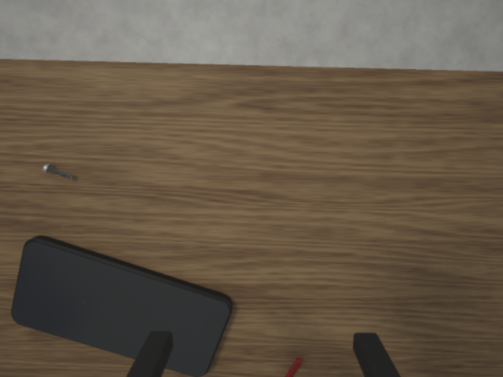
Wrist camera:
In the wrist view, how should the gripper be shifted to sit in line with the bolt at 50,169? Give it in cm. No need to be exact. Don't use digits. left: thirteen centimetres, up: five centimetres
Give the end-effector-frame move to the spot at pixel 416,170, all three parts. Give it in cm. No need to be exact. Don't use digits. right: ten centimetres, up: five centimetres, forward: ten centimetres
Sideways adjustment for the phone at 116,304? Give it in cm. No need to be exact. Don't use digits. left: ten centimetres
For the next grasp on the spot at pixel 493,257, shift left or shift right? right
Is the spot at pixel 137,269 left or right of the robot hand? left
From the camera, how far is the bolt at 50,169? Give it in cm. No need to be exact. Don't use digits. eighteen centimetres
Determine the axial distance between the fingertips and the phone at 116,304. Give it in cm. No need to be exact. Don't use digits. nine centimetres
